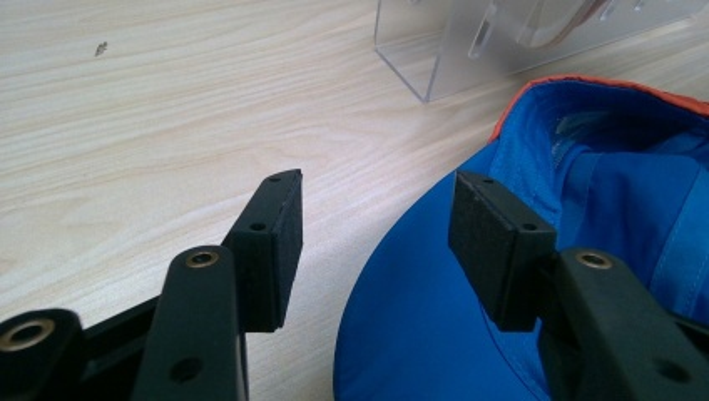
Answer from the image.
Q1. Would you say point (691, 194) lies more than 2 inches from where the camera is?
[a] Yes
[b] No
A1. a

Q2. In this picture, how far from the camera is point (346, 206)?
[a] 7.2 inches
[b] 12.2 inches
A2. a

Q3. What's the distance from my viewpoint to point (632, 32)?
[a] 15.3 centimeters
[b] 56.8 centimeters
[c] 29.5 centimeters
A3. c

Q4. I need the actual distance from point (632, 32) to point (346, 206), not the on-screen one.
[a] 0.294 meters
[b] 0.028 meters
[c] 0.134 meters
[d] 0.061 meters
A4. a

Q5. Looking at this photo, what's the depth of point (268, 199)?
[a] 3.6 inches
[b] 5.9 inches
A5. a

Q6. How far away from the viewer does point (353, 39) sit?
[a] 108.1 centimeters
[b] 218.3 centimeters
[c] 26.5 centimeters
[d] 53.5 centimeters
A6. c

